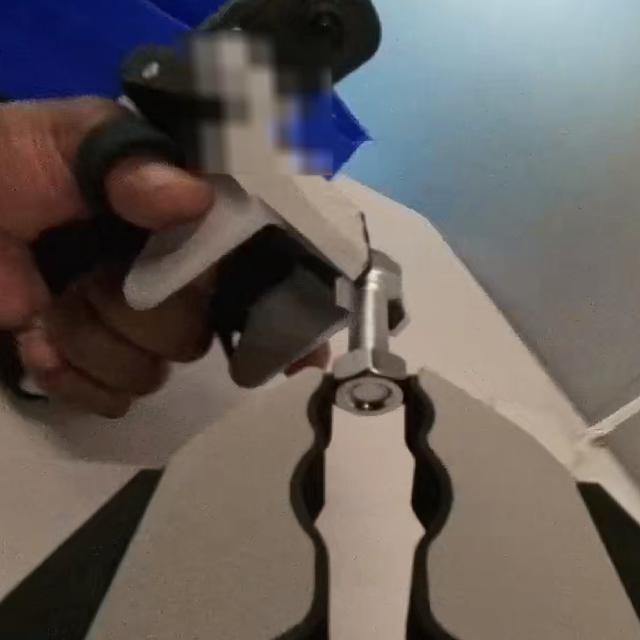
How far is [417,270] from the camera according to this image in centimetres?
64.0

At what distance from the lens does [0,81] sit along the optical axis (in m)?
0.374

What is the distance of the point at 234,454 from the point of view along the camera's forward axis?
9.4 cm

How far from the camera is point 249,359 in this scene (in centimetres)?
20.3

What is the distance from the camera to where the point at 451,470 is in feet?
0.291

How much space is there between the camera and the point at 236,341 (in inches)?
8.43

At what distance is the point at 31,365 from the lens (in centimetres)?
21.1
